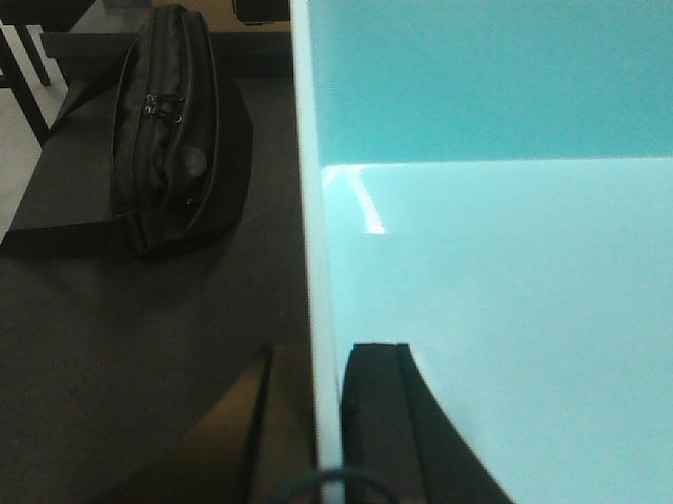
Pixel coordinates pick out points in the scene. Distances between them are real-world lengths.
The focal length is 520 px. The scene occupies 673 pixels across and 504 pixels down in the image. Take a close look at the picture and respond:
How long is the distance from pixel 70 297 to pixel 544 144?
20.82 inches

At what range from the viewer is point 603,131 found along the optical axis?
0.227 meters

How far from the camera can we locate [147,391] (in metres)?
0.510

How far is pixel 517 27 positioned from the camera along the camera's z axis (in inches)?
8.13

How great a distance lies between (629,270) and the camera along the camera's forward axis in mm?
212

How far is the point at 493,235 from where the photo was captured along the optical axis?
0.217m

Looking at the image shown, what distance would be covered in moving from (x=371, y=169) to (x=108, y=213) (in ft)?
1.586

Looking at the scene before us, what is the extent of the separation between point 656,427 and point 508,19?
0.165 metres

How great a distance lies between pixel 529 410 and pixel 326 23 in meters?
0.168

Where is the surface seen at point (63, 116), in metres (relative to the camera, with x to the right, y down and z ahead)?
(-0.404, -0.176, 0.809)

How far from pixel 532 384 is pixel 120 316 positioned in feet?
1.572

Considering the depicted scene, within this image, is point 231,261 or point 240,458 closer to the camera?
point 240,458

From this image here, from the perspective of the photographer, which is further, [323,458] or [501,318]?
[501,318]

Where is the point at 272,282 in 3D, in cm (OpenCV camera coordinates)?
(-5.9, 6.1, 59.2)

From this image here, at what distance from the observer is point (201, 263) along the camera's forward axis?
2.007 feet

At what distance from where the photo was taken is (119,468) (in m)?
0.451

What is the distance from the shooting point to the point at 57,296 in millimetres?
581

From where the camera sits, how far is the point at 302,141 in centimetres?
11.8

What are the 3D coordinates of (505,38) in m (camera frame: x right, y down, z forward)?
(0.072, -0.076, 0.208)

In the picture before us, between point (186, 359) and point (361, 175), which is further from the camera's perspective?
point (186, 359)

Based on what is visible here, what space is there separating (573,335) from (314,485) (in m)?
0.164

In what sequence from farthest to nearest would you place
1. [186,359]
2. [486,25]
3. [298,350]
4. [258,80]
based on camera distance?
[258,80] → [186,359] → [486,25] → [298,350]

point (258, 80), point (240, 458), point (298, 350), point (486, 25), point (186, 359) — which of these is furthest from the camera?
point (258, 80)
